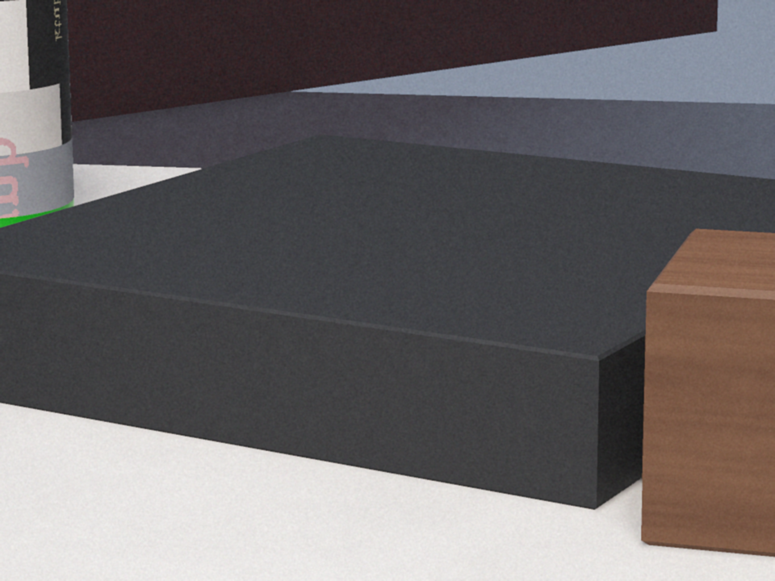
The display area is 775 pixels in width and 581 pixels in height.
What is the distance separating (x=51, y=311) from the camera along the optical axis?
0.59 meters

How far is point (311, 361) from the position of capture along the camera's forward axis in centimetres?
55.0

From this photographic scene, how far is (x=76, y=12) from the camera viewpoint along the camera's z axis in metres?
4.95

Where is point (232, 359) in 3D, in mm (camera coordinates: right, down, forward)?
(-37, 17, 562)

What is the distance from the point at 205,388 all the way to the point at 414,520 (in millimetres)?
78

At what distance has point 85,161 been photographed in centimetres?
453.9

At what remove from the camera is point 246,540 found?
502mm

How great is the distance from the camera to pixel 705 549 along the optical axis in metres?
0.49

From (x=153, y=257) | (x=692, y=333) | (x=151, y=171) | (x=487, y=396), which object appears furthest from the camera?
(x=151, y=171)

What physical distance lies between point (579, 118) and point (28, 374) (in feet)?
14.62

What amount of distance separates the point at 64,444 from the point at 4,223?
0.20 m

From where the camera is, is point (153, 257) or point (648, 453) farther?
point (153, 257)

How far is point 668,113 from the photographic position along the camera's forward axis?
16.604 ft

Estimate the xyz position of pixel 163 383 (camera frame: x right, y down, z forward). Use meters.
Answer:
(-0.056, 0.023, 0.574)

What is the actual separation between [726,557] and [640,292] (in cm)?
9.6

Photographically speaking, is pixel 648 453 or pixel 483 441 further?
pixel 483 441

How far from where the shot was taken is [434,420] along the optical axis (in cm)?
53.6

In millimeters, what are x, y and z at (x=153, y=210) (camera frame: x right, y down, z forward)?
(-67, -23, 665)

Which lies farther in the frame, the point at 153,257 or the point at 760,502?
the point at 153,257

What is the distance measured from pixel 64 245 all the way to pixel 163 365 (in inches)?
2.57

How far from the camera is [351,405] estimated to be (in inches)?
21.53

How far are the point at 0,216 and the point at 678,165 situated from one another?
378.6 centimetres

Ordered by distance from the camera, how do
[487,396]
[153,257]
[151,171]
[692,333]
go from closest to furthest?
[692,333]
[487,396]
[153,257]
[151,171]
